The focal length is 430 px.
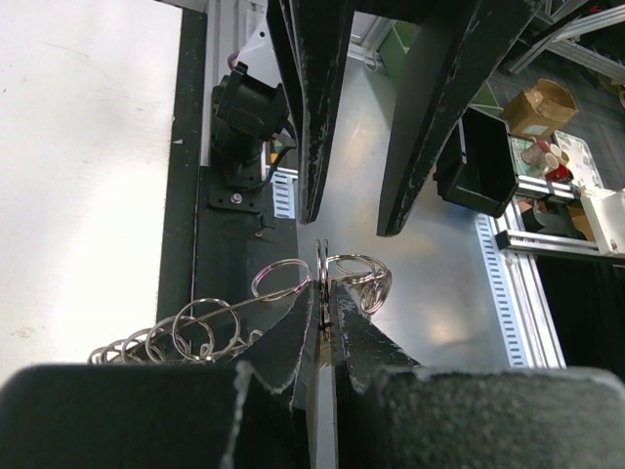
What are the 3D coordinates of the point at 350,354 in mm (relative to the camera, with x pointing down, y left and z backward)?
(23, -7, -83)

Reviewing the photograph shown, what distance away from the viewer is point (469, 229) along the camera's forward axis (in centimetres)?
70.7

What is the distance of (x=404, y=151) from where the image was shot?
0.129 meters

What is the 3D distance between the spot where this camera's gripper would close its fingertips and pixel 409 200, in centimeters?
4.3

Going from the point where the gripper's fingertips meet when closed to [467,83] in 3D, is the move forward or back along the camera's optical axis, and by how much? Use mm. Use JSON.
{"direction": "back", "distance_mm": 40}

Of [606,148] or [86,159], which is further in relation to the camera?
[606,148]

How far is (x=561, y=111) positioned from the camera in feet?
7.428

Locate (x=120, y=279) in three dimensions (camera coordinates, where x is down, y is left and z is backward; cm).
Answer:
(4.8, 20.2, -45.5)

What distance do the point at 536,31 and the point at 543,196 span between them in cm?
123.9

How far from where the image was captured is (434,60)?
11.6cm

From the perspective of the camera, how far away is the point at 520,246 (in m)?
0.712

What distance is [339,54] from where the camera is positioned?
106 millimetres

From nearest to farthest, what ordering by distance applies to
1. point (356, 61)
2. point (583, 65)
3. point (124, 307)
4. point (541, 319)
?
point (124, 307)
point (541, 319)
point (356, 61)
point (583, 65)

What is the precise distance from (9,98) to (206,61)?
25.4 cm

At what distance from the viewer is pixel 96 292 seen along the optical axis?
0.440 meters

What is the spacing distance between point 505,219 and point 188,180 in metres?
0.555

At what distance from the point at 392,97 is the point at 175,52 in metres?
0.372

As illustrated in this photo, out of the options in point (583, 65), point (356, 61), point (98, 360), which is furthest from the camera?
point (583, 65)

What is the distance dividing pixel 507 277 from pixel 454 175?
0.197 m

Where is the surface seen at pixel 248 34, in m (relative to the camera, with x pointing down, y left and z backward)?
(-0.322, 0.103, -0.690)

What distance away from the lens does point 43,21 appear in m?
0.549

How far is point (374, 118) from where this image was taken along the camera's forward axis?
722mm

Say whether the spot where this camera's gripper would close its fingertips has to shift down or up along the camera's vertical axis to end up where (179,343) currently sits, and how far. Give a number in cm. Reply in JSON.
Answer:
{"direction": "down", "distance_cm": 9.4}

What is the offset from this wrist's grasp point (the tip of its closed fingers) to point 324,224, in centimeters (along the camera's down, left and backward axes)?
(-3.4, -1.2, -44.3)

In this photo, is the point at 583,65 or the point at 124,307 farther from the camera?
the point at 583,65

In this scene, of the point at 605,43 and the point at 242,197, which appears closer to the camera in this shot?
the point at 242,197

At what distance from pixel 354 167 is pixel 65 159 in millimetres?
382
